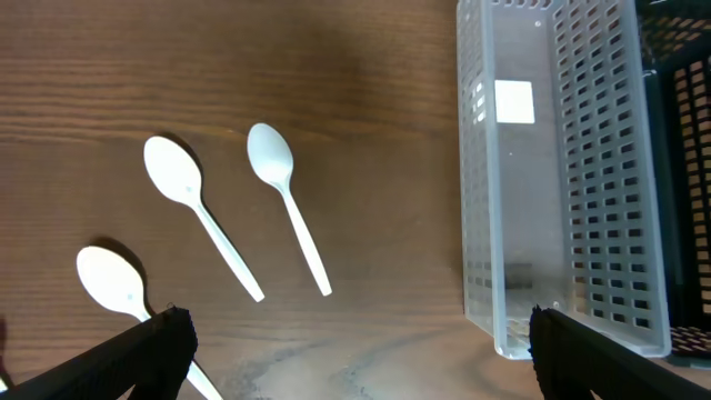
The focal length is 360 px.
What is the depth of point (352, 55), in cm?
35.5
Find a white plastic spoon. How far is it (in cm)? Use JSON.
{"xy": [268, 148], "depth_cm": 32.9}
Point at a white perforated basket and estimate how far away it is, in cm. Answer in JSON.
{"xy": [561, 223], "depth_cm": 35.0}
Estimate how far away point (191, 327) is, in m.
0.094
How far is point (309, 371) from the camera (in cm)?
30.9
